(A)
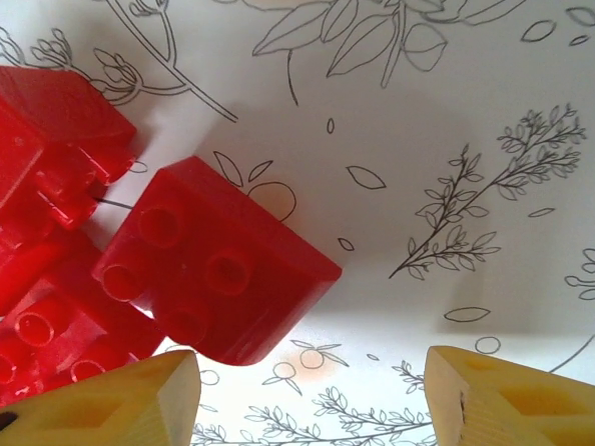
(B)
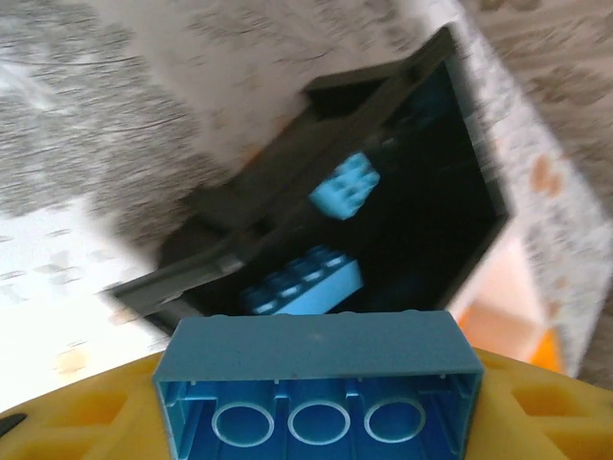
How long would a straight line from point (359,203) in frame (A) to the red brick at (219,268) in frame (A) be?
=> roughly 37 millimetres
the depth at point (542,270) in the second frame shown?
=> roughly 443 millimetres
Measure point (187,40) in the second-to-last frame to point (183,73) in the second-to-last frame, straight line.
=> roughly 7 millimetres
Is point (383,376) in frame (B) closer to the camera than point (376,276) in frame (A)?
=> yes
